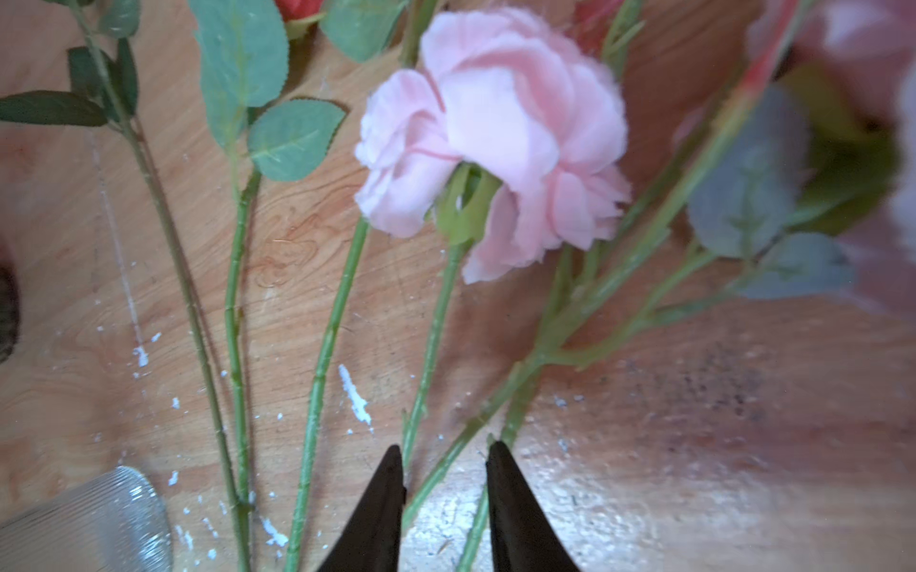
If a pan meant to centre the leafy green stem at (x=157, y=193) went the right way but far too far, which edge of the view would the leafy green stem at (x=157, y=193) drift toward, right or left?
Right.
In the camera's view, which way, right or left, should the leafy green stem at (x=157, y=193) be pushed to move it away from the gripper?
Left.
